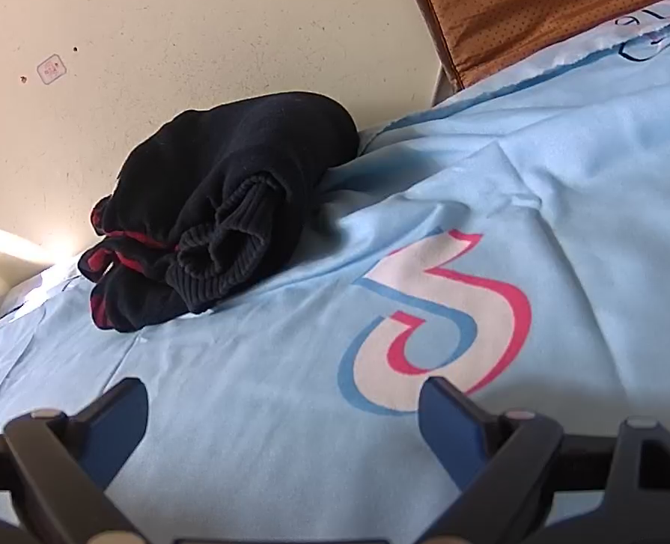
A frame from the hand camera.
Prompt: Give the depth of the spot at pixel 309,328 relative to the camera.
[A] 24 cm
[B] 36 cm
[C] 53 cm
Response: [A]

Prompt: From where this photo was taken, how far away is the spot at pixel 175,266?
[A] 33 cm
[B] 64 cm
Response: [A]

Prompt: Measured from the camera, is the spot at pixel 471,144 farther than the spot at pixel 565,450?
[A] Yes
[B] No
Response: [A]

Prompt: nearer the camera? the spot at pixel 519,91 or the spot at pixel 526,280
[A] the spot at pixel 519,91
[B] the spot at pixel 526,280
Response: [B]

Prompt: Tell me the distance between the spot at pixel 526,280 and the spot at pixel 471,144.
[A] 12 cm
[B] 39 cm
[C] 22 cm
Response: [A]

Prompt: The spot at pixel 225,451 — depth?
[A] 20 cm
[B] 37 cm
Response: [A]

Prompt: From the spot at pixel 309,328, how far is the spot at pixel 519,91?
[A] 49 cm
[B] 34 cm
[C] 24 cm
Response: [C]

